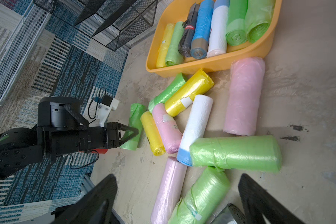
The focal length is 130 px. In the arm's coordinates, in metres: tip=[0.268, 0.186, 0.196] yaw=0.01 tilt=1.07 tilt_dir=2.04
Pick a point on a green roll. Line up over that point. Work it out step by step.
Green roll: pixel (235, 154)
Going straight down, the gripper lands at: (243, 179)
Offset right in the picture ~ 0.008 m (measured in the arm's xy plane; from this camera angle, the point appears left of the landing spot)
Offset up in the picture ~ 0.034 m
Picture right, in the arm's axes = (cos(yaw), sin(yaw)) = (cos(0.01), sin(0.01)) = (1.000, 0.010)
Picture up, in the arm's axes = (-sin(yaw), cos(yaw)) = (-0.010, 1.000)
Move = offset right * picture right + offset up * picture up = 0.008 * (1.000, 0.010) + 0.034 * (-0.010, 1.000) = (0.008, 0.034) m
Goal = tip + move = (0.268, 0.186) + (0.008, 0.034) = (0.276, 0.220) m
Distance to move = sqrt(0.008**2 + 0.034**2) = 0.035 m
Lined up before the move (within 0.02 m)? 0.035 >= 0.02, so no
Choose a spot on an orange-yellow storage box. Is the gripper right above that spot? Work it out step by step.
Orange-yellow storage box: pixel (203, 65)
Going straight down, the gripper lands at: (243, 179)
Offset right in the picture ~ -0.022 m
Offset up in the picture ~ 0.209 m
Picture right, in the arm's axes = (cos(yaw), sin(yaw)) = (cos(0.01), sin(0.01)) = (1.000, 0.010)
Picture up, in the arm's axes = (-sin(yaw), cos(yaw)) = (-0.010, 1.000)
Move = offset right * picture right + offset up * picture up = -0.022 * (1.000, 0.010) + 0.209 * (-0.010, 1.000) = (-0.024, 0.209) m
Goal = tip + move = (0.268, 0.186) + (-0.024, 0.209) = (0.244, 0.395) m
Distance to move = sqrt((-0.024)**2 + 0.209**2) = 0.210 m
Lined up (within 0.02 m)? 0.210 >= 0.02, so no
